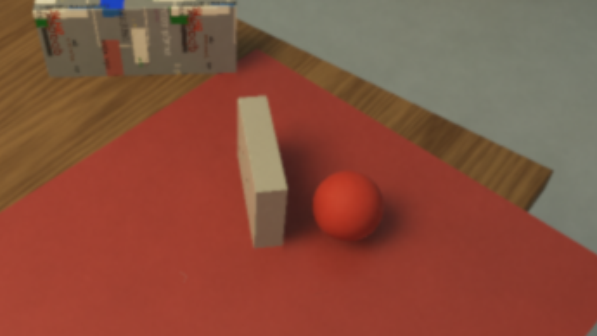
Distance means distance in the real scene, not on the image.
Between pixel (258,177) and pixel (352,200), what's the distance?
7.4 centimeters
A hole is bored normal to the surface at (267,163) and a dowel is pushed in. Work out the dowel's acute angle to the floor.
90°
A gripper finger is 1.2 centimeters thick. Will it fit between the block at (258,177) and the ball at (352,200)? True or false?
True
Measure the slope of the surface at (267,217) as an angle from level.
90°
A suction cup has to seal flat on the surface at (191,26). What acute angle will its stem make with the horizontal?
0°
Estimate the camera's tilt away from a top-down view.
44°
